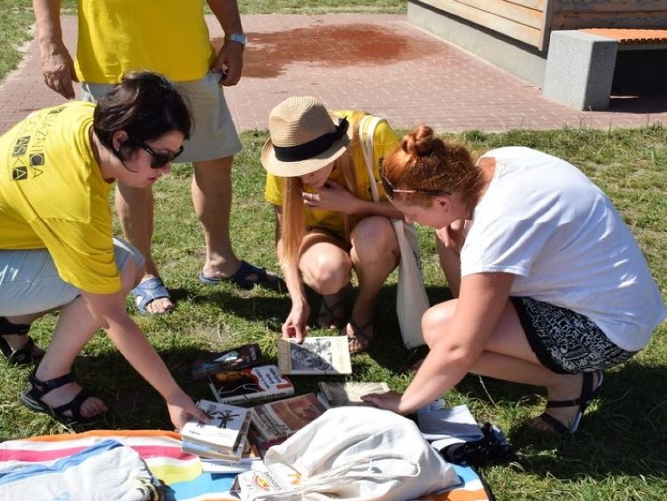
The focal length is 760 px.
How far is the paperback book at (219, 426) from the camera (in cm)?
255.3
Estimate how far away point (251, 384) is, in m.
3.084
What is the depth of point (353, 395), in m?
3.049
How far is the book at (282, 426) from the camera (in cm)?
281.6
